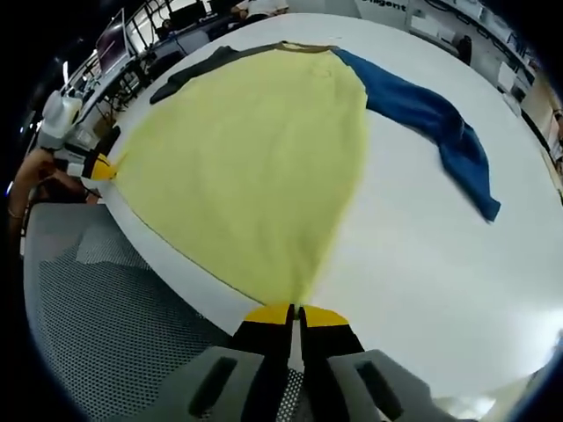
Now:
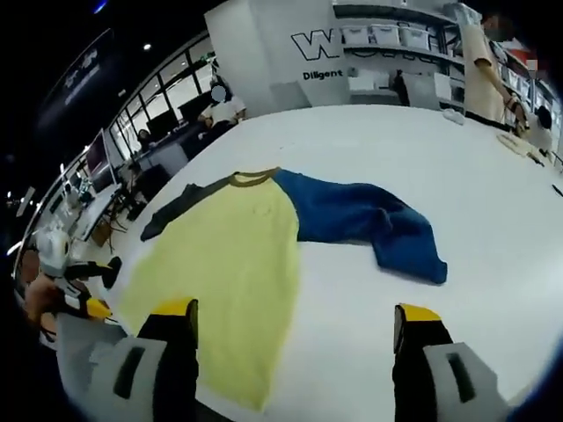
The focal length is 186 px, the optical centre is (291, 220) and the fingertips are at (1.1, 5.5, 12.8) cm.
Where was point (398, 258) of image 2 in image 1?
[460, 171]
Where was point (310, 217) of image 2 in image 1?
[379, 94]
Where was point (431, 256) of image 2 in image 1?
[486, 188]
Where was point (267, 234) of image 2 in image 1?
[328, 93]
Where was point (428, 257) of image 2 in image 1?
[484, 188]
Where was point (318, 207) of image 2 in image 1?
[386, 89]
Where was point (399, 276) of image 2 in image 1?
[459, 190]
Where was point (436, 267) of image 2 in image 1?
[489, 202]
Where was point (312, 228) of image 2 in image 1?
[381, 103]
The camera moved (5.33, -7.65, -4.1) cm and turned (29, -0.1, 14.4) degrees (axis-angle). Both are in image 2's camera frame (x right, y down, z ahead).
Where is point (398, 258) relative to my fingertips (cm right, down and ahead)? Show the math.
Match in image 1: (460, 171)
Lens distortion: too large to triangulate
Depth ≈ 20.3 cm
Right of the camera ≈ 13.4 cm
Down from the camera ≈ 4.8 cm
From the fingertips = (right, down, depth) - fingertips = (13.4, 4.8, 20.3) - (1.1, 5.5, 12.8) = (12.3, -0.7, 7.5) cm
Would closing now pinch that exact spot? no
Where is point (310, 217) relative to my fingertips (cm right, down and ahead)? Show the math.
Match in image 1: (379, 94)
Lens distortion: too large to triangulate
Depth ≈ 28.8 cm
Right of the camera = (x - centre x) × depth / focal length = (310 - 291) × 28.8 / 186 = 2.9 cm
Down from the camera = (y - centre y) × depth / focal length = (217 - 220) × 28.8 / 186 = -0.5 cm
From the fingertips = (right, down, depth) - fingertips = (2.9, -0.5, 28.8) - (1.1, 5.5, 12.8) = (1.8, -6.0, 16.0) cm
Would closing now pinch that exact spot? no
